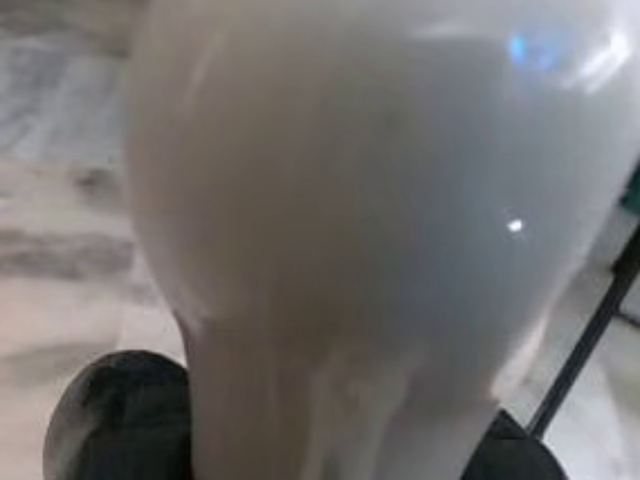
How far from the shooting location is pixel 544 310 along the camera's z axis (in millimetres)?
65

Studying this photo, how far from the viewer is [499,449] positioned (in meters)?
0.076

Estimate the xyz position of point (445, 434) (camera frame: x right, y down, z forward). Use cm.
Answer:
(0.9, 1.4, 6.5)

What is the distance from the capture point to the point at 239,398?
63 millimetres

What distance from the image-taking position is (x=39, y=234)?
3.851 feet

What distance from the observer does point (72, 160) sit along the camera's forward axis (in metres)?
1.310

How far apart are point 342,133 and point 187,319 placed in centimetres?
1.7

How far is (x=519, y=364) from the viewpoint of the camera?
0.218ft

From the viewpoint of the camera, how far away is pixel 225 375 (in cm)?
6.3

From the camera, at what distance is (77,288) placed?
1113 millimetres

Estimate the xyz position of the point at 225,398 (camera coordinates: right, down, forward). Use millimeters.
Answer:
(-7, 11, 64)

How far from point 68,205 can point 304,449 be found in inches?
47.92

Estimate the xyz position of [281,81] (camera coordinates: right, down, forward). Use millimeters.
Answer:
(-3, -11, 64)

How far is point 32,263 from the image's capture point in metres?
1.130
